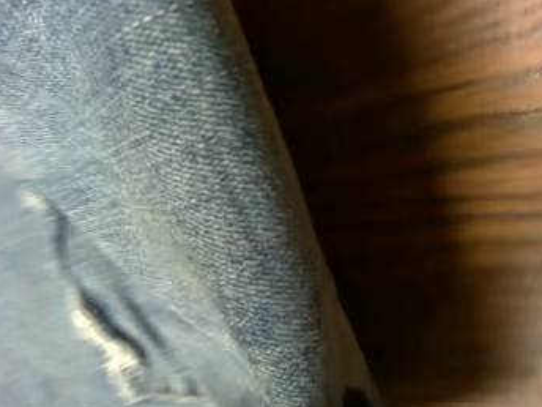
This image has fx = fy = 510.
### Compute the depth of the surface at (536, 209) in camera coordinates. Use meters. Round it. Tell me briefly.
Looks like 0.11 metres.

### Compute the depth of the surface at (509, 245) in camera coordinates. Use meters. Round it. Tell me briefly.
Looks like 0.12 metres.

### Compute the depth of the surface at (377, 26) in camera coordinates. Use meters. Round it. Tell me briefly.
Looks like 0.12 metres.

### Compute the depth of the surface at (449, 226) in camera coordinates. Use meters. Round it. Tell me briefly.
Looks like 0.12 metres.

